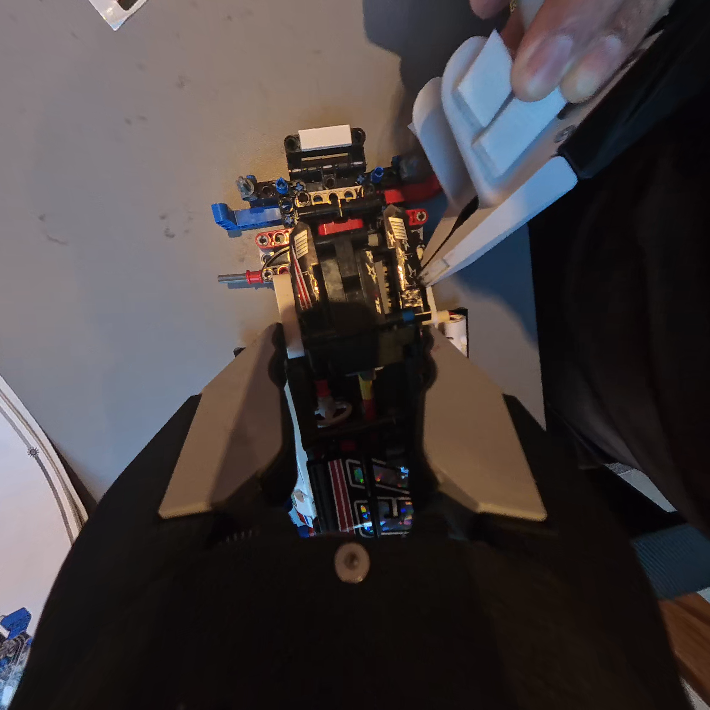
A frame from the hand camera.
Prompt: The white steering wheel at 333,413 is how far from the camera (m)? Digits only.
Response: 0.146

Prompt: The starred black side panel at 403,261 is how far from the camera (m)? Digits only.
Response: 0.141

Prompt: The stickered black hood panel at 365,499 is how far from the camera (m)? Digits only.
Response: 0.141

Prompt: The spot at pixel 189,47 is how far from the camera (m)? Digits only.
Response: 0.146

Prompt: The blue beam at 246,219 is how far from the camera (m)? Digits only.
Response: 0.158

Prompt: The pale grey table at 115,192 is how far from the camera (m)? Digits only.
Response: 0.155

